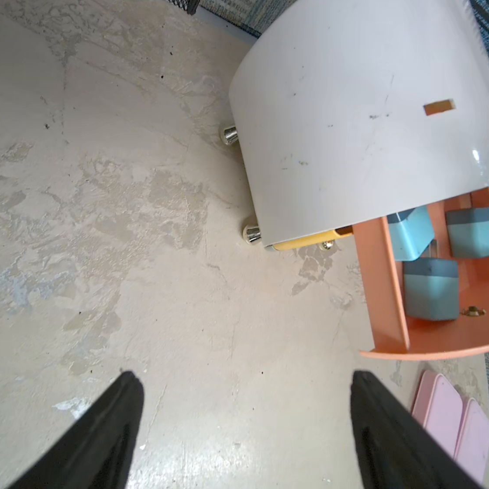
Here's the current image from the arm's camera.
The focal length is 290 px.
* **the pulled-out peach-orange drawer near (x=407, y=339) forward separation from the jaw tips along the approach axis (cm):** 8.2
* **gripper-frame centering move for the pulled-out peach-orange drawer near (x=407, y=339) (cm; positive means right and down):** 10.8, 7.1
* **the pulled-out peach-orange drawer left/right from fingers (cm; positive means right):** 10.8
